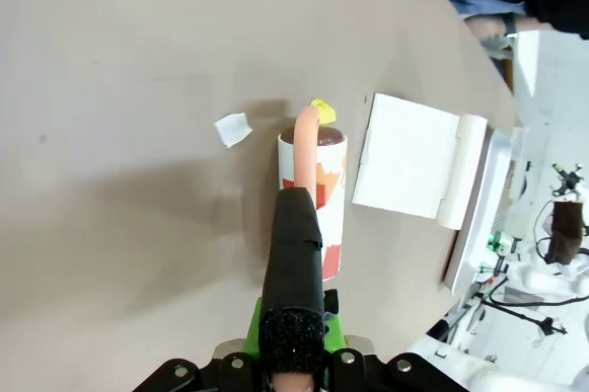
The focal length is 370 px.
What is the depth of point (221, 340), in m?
0.261
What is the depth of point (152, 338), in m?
0.216
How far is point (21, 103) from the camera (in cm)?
13.0
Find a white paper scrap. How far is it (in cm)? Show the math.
Pixel: (234, 128)
Edges: (227, 115), (239, 141)
Size in the image = sqrt((239 - 227)^2 + (141 - 115)^2) = 29 px
Real size: about 1.8 cm
Distance from the camera = focal length * real size / size in the image = 370 * 1.8 / 29 = 23.0 cm
